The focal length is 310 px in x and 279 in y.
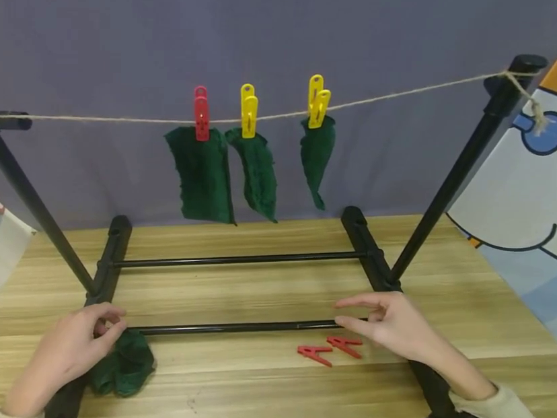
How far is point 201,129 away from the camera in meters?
0.304

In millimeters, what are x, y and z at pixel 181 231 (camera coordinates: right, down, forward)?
(-228, 58, 713)

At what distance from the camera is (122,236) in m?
0.661

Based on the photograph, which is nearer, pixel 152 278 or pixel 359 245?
pixel 152 278

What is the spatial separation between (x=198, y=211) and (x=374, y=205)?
20.83 inches

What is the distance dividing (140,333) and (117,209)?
1.078ft

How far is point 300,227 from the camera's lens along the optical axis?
767mm

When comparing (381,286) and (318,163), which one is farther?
(381,286)

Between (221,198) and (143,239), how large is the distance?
0.389 metres

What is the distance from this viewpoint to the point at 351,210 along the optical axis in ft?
2.520

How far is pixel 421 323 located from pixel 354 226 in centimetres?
32.9

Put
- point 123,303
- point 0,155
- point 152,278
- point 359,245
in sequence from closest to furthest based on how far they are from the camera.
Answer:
1. point 0,155
2. point 123,303
3. point 152,278
4. point 359,245

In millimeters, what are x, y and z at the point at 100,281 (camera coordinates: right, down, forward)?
(-332, 152, 545)

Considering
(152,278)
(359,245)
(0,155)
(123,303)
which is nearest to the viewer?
(0,155)

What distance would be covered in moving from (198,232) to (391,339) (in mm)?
452

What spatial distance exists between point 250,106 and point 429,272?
0.579 metres

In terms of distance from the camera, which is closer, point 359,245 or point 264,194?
point 264,194

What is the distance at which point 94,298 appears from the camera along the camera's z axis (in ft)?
1.713

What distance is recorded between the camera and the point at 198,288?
2.010 ft

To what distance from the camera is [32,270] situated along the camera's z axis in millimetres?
597

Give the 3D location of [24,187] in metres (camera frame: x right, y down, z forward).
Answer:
(-0.301, -0.029, 0.331)

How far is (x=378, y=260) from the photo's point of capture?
0.655 m

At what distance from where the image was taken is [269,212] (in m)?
0.405
